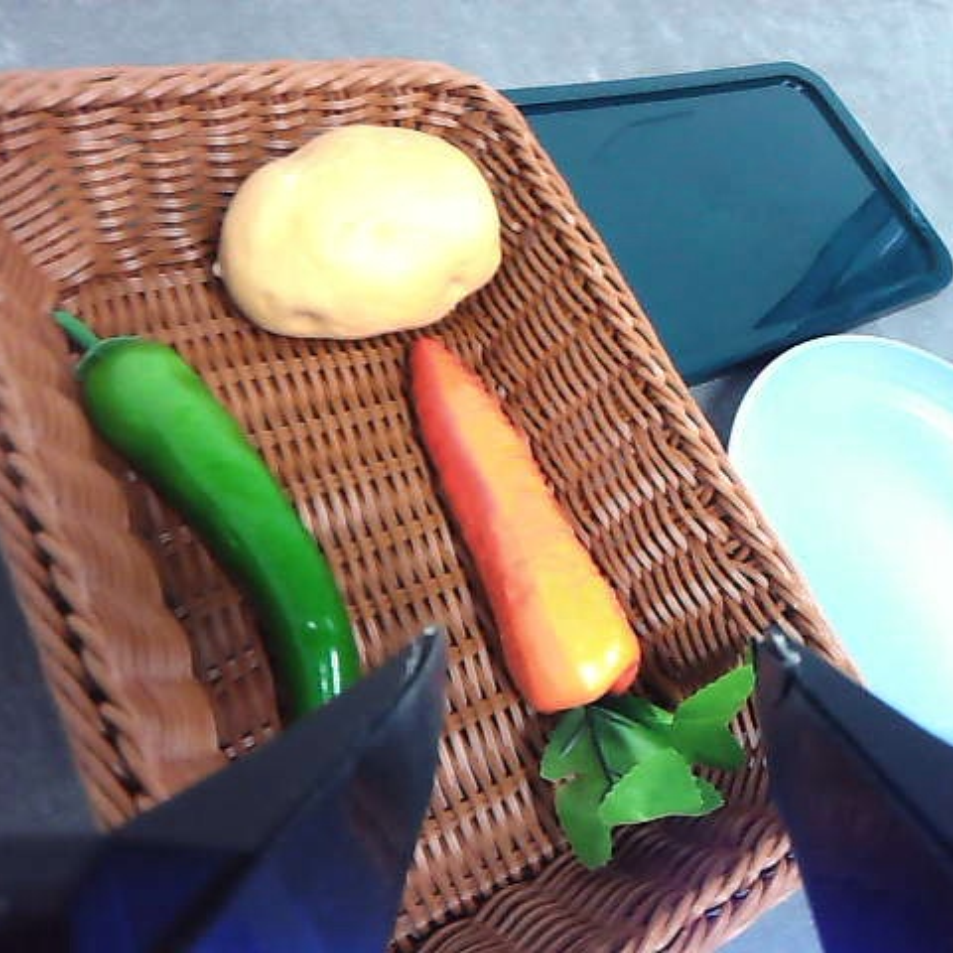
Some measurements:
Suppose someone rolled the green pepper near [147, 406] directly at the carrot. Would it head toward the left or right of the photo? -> right
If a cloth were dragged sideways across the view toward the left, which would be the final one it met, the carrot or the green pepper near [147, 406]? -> the green pepper
